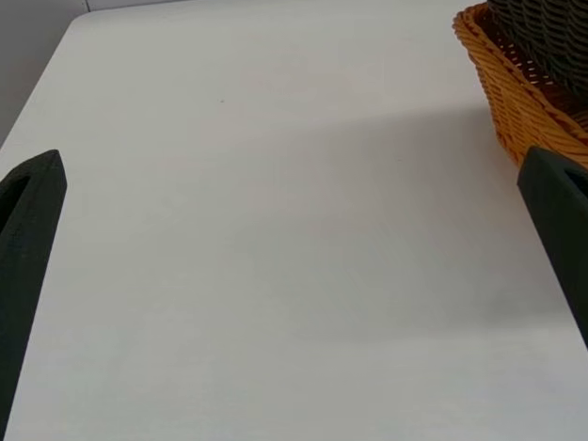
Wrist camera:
How far away from the viewer does the spot at [388, 277] sit? No need to be exact.
about 38cm
When you look at this photo, can you tell me which of the two, the spot at [146, 285] or the spot at [7, 127], is positioned farther away from the camera that took it?
the spot at [7, 127]
hey which is further back, the spot at [152, 101] or the spot at [150, 359]
the spot at [152, 101]
How far off is the spot at [150, 359] from the spot at [146, 285]? No need to be exact.
about 6cm
What distance is the spot at [119, 255] from the camera at? No need to be exact.
about 40cm
